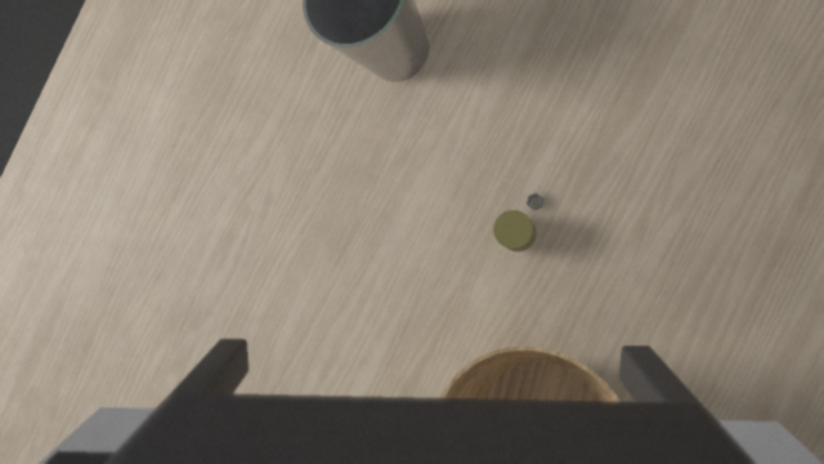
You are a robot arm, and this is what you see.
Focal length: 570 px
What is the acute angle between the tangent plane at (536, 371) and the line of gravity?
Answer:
Around 90 degrees.
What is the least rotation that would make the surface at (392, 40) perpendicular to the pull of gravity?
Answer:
Around 83 degrees.
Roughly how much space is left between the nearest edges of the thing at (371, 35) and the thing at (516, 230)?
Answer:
Around 0.159 meters.
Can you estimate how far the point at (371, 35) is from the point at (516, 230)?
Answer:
Around 0.241 meters.
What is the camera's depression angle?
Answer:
Around 71 degrees.
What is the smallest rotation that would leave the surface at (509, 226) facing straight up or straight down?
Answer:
Around 0 degrees.
